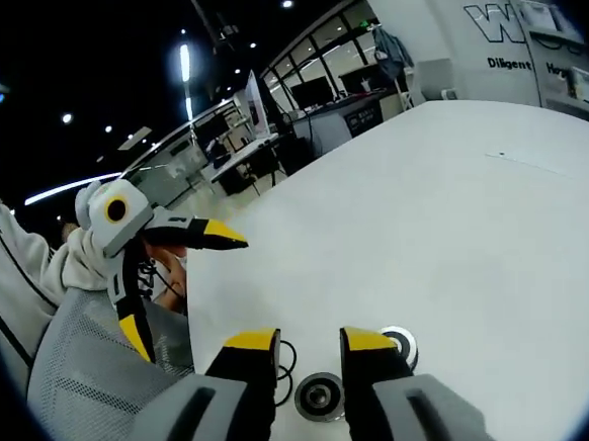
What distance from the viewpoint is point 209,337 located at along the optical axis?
23.2cm

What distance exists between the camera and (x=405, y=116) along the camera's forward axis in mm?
666

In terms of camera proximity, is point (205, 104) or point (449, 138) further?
point (205, 104)

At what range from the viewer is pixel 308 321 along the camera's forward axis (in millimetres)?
197

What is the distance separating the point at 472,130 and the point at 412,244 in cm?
41.9

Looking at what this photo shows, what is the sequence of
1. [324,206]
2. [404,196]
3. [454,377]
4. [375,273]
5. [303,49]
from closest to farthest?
[454,377] < [375,273] < [404,196] < [324,206] < [303,49]

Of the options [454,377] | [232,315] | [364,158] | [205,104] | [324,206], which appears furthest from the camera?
[205,104]

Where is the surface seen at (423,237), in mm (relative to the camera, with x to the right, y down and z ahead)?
(146, 18, 210)

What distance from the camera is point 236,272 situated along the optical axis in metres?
0.328

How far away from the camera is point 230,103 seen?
183.65 inches

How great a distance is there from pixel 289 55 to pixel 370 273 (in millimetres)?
5215

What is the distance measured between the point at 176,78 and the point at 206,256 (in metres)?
4.264

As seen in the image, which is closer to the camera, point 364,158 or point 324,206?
point 324,206

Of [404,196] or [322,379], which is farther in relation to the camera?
[404,196]

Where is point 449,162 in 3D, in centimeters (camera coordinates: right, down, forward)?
(27.7, -10.8, 30.0)

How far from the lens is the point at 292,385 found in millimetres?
143

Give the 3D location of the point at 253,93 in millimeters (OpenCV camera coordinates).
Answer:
(-148, -447, 648)

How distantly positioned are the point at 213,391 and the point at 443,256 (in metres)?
0.220

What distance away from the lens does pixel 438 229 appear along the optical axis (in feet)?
0.678

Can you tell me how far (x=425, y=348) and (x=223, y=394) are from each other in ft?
0.487

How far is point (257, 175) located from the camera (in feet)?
12.499

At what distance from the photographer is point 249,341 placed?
0.088m

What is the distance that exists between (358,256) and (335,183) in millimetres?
224
